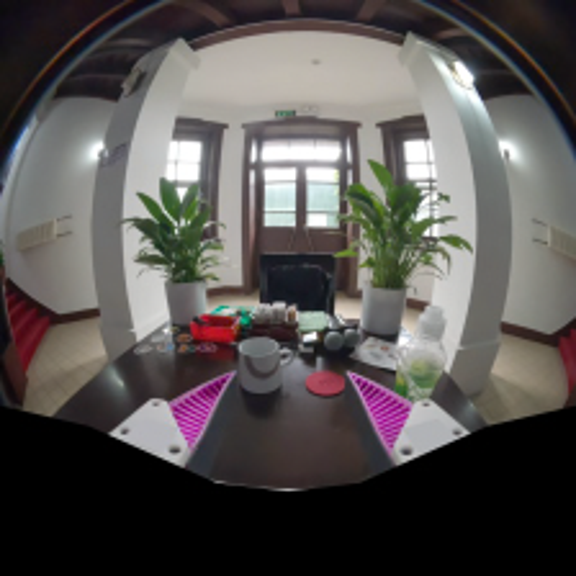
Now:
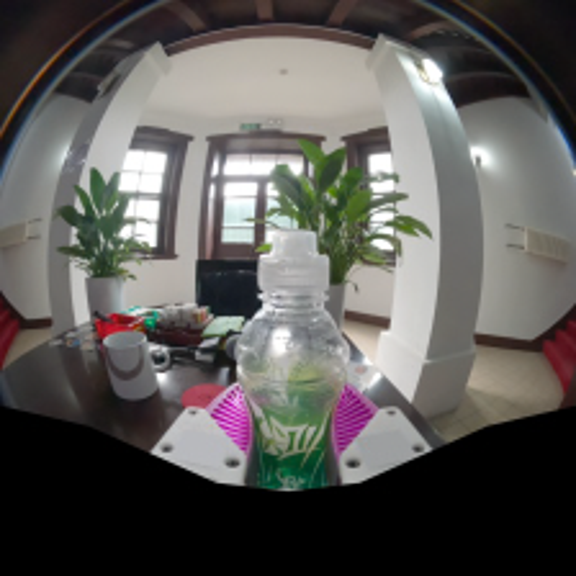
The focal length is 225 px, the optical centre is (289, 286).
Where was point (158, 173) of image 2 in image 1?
[194, 162]
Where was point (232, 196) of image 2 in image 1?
[272, 181]
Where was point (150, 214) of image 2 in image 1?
hidden
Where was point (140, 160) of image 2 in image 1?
[174, 150]
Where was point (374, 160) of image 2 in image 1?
[409, 147]
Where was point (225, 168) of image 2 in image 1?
[262, 154]
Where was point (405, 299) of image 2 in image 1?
[444, 290]
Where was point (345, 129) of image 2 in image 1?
[380, 116]
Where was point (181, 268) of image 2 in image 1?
[225, 253]
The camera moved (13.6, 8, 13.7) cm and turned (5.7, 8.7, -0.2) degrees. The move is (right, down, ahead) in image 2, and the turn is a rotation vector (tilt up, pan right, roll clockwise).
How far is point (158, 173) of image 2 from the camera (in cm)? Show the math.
In image 1: (194, 162)
Lens distortion: too large to triangulate
Estimated depth: about 297.5 cm
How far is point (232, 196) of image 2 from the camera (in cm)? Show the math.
In image 1: (272, 181)
Lens distortion: too large to triangulate
Estimated depth: about 354.7 cm
